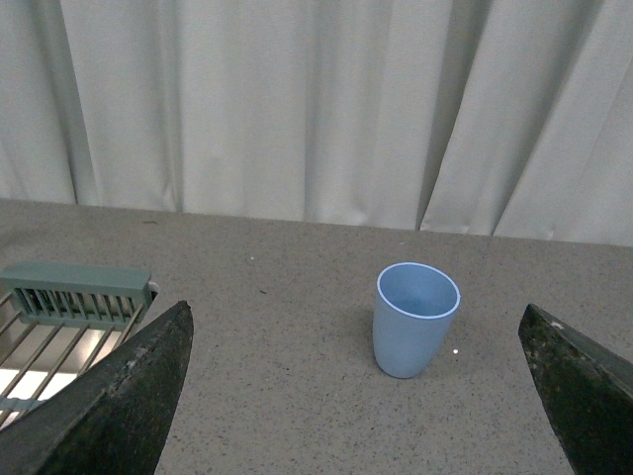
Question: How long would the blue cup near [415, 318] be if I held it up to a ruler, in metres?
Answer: I'd say 0.116 metres.

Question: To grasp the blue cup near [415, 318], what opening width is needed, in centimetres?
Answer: Best guess: 7.2 centimetres.

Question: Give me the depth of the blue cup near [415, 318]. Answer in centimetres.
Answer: I'd estimate 33.8 centimetres.

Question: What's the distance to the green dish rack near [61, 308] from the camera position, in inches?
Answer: Its depth is about 19.5 inches.

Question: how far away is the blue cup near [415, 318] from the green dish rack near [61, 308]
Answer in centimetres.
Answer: Estimated: 43.6 centimetres.

